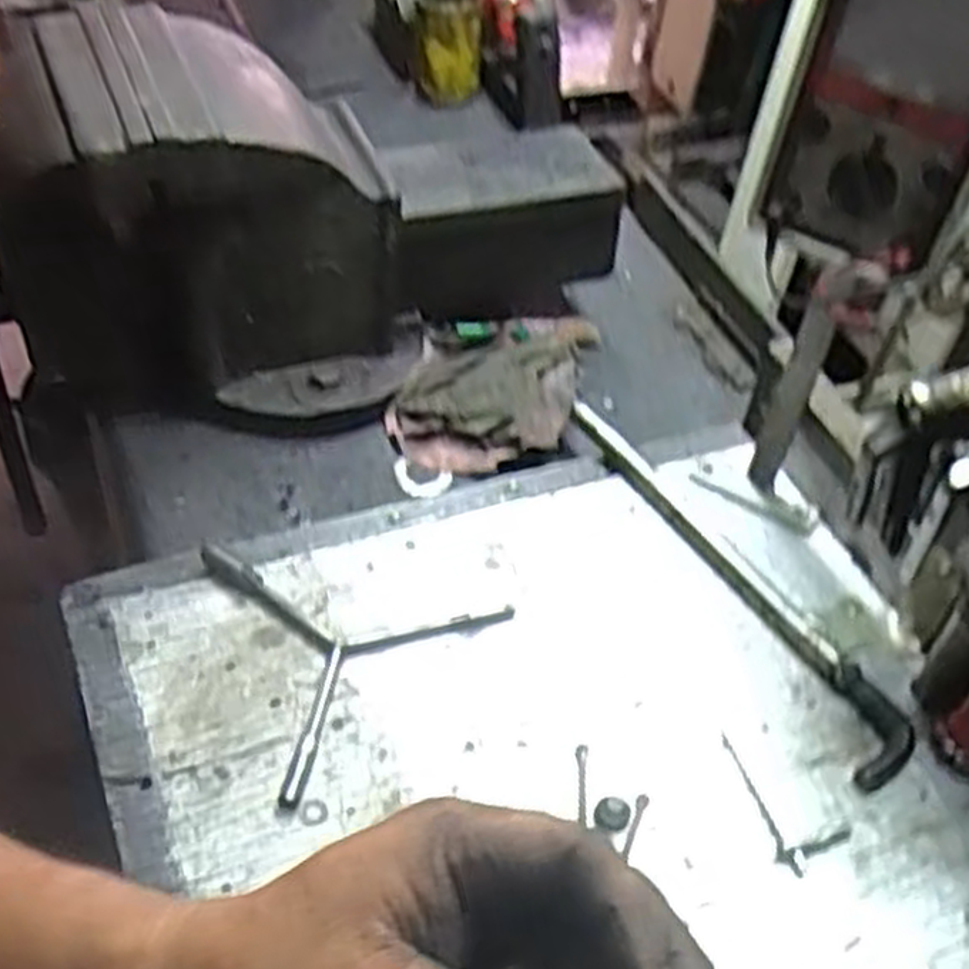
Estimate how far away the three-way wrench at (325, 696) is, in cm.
79.5
